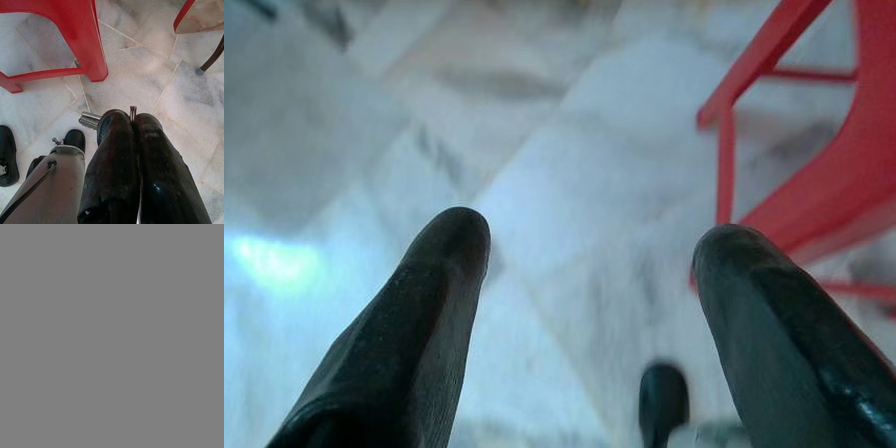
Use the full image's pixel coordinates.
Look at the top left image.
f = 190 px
the depth at the short silver pin at <89, 120> in inches? No need to be exact. Leave out the unit.
4

Could you estimate how far point <77, 55> is from the camera in inches? No need to be exact. Leave out the unit.
17

What depth would a depth sensor at the camera report for point <74, 52> in inches? No need to be exact. Leave out the unit.
16

I'd like the distance from the camera to point <208, 204>. Use inches. No need to be exact. Leave out the unit.
26

For point <170, 119> and point <83, 62>, how much farther from the camera is the first in inches? No need to be exact. Leave out the unit.
8

how far is point <48, 33> from the short silver pin at <89, 120> in real life
Use inches. No need to be exact. Leave out the unit.
25

More than 46 inches between the camera and point <48, 33>?
No

